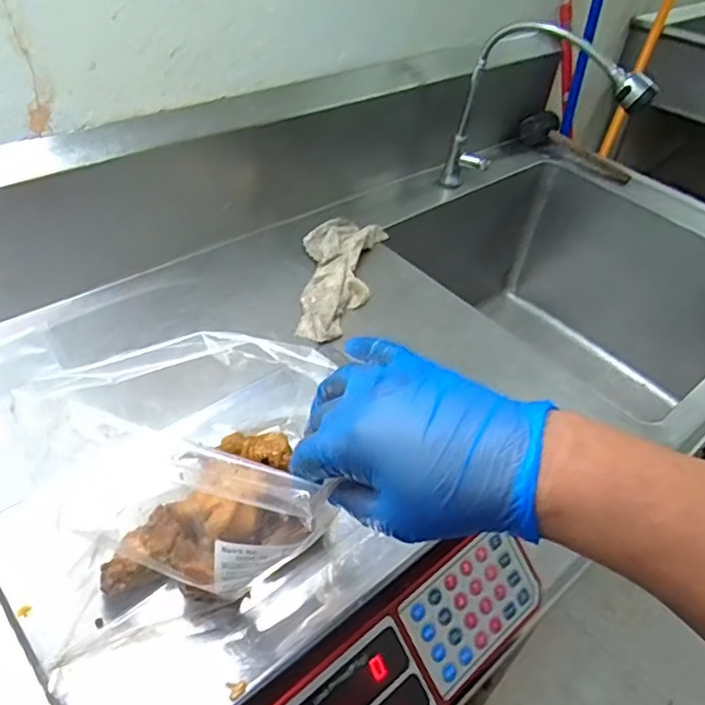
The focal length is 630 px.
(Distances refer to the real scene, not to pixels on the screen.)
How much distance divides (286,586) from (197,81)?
2.153 feet

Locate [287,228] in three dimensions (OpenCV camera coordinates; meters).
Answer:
(-0.104, -0.199, 1.010)

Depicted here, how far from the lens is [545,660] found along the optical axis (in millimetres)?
1460

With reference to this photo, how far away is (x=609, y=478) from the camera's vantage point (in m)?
0.280

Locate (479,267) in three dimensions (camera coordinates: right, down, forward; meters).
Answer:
(0.319, -0.214, 1.577)

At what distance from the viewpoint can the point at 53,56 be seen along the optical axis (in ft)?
2.291

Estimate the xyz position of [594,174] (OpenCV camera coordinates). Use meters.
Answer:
(0.500, -0.369, 1.301)

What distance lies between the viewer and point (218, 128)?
2.894 ft

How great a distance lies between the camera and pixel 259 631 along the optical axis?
47.3cm

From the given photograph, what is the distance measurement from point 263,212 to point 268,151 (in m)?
0.094

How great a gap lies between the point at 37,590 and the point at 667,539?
0.398m

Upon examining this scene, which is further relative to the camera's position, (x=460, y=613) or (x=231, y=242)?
(x=231, y=242)

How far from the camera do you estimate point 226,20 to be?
81.5cm

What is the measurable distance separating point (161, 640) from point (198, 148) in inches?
25.85

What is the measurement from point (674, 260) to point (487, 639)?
98.9 cm

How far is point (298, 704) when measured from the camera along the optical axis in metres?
0.424

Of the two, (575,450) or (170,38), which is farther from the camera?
(170,38)

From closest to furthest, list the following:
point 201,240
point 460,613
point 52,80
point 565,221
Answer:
point 460,613 < point 52,80 < point 201,240 < point 565,221

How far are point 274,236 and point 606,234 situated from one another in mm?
744

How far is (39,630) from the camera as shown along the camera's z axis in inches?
16.51

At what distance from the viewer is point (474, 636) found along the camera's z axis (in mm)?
506

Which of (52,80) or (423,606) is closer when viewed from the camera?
(423,606)

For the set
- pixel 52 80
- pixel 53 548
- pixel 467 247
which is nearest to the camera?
pixel 53 548
